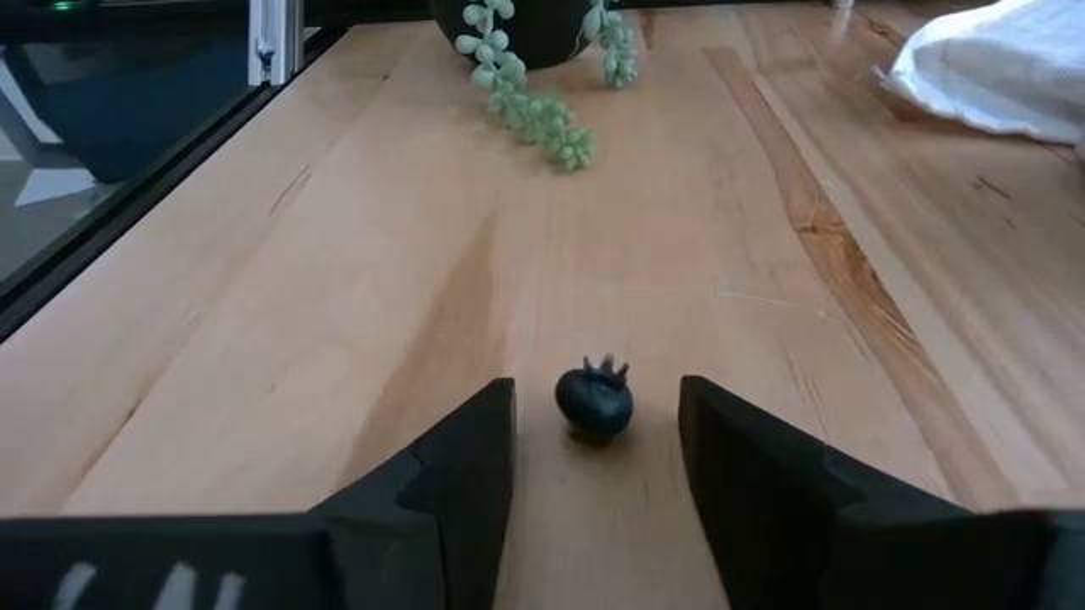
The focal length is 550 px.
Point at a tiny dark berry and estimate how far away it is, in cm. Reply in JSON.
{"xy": [592, 404], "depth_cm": 10.4}
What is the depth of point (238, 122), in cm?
24.6
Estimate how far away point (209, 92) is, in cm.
28.7
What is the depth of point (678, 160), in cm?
19.3
